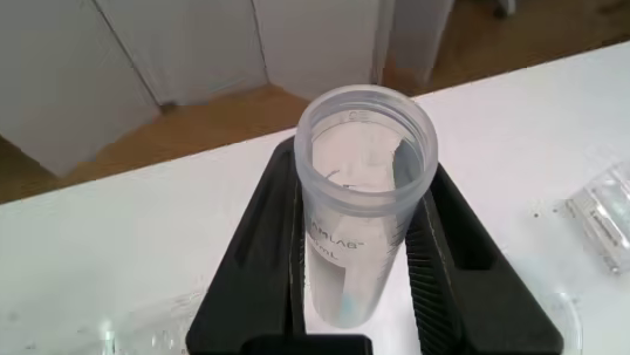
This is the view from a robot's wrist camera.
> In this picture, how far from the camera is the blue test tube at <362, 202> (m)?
0.087 m.
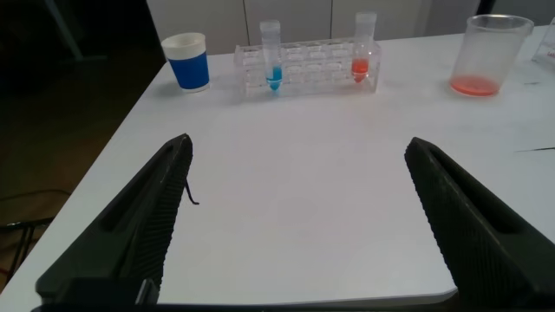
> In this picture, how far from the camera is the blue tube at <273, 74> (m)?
0.469 m.
